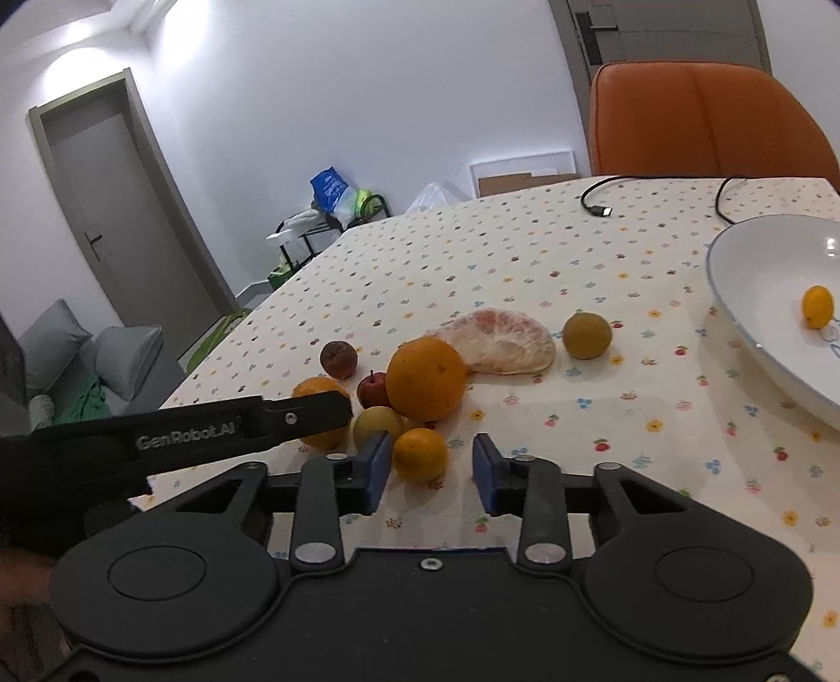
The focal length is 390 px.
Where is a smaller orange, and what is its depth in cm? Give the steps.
Pixel: (421, 453)
Edge pixels: (420, 428), (420, 481)
Span in pixels = 481 - 428 = 53 px
True span: about 2.3 cm
Depth = focal length * true span / span in pixels = 390 * 2.3 / 53 = 16.9 cm
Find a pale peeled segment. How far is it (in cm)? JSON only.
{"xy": [494, 342], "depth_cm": 21.4}
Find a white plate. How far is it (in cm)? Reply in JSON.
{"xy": [762, 264], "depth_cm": 17.9}
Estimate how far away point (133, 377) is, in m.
1.147
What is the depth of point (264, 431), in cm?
12.8
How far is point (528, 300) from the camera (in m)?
0.262
